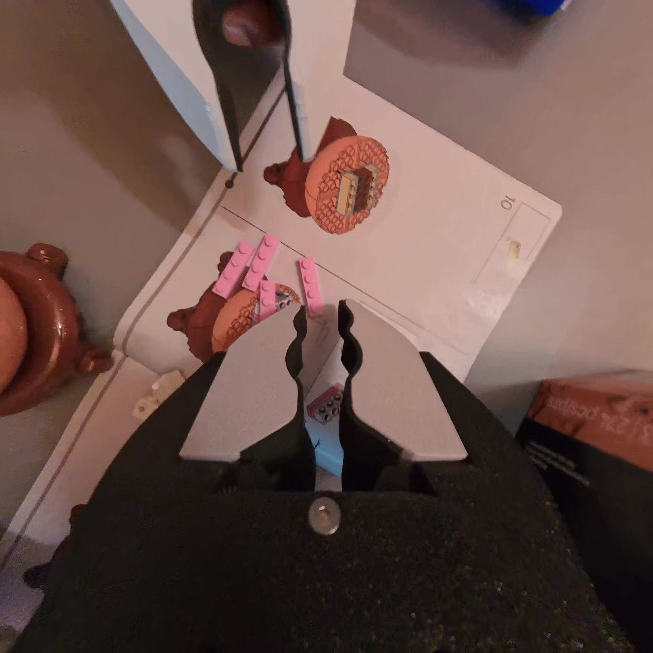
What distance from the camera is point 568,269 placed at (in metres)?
0.157

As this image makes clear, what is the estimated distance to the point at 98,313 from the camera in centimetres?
15.1

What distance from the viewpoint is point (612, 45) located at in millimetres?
157

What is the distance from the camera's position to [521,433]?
0.152 m

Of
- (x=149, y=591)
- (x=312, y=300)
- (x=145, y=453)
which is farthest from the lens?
(x=312, y=300)

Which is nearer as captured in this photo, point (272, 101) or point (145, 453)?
point (145, 453)

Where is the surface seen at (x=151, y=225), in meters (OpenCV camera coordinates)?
(-0.097, -0.056, 0.152)

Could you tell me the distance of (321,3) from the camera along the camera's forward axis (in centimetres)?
7.4

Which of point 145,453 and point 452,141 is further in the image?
point 452,141

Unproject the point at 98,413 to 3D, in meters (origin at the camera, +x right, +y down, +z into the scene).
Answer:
(-0.125, 0.047, 0.150)

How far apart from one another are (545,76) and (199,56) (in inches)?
7.53

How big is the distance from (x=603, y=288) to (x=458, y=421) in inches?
6.25

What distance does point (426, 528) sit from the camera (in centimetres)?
4.8

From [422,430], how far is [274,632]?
0.153ft

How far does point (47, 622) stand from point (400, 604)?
0.172 feet

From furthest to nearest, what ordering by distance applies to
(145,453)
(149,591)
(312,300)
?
(312,300)
(145,453)
(149,591)

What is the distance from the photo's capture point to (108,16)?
151 mm

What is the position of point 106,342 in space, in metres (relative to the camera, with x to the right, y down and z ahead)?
(-0.122, 0.009, 0.151)

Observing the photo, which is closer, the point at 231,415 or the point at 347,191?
the point at 231,415

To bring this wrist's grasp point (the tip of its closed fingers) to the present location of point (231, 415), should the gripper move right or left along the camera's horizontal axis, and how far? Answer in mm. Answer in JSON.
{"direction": "left", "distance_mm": 24}

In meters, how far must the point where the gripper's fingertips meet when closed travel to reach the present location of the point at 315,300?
0.009

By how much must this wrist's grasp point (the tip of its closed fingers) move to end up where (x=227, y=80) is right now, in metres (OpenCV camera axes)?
(-0.054, -0.127, 0.009)

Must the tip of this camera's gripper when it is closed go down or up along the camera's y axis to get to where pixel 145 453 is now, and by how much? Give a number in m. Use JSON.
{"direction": "down", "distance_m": 0.039}

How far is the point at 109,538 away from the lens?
50 millimetres

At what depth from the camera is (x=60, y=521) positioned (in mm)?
150

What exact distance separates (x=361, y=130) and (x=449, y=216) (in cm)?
6.9

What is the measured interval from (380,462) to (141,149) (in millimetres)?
194
